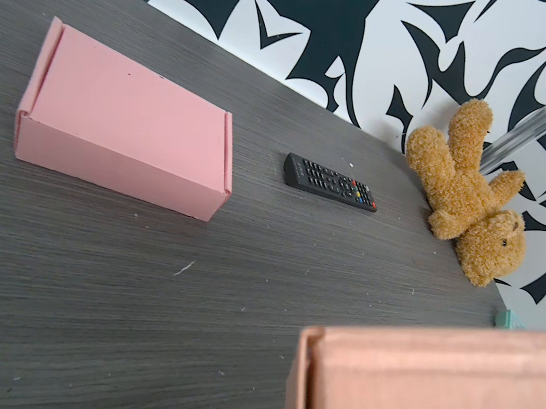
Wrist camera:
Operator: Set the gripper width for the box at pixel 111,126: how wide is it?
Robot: Close to 4.3 inches.
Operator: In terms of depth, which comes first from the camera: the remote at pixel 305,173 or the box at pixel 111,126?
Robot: That would be the box.
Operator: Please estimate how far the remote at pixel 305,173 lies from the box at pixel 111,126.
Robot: My estimate is 9.0 inches.
